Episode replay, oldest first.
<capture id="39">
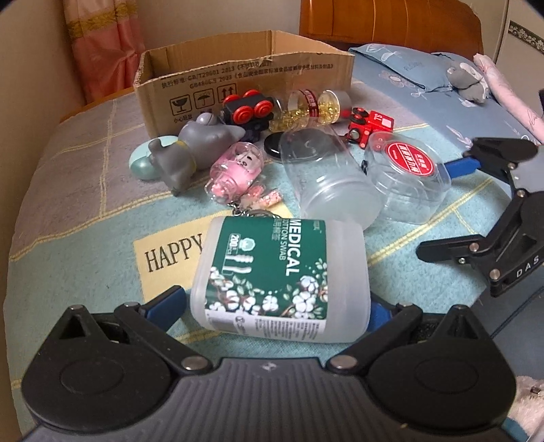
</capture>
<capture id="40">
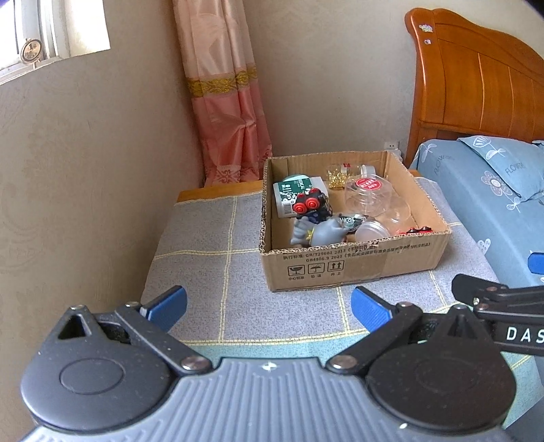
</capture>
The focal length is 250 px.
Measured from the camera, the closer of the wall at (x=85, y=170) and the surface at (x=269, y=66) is the wall at (x=85, y=170).
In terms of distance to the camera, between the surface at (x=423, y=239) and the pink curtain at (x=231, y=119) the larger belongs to the pink curtain at (x=231, y=119).
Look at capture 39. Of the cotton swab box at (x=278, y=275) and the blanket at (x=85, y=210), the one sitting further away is the blanket.
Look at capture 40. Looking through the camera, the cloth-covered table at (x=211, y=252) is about 39.4 centimetres away.
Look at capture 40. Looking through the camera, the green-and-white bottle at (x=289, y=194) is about 39.2 centimetres away.
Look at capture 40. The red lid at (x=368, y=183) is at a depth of 39.7 centimetres.
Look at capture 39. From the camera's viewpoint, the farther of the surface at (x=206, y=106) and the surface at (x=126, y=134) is the surface at (x=126, y=134).
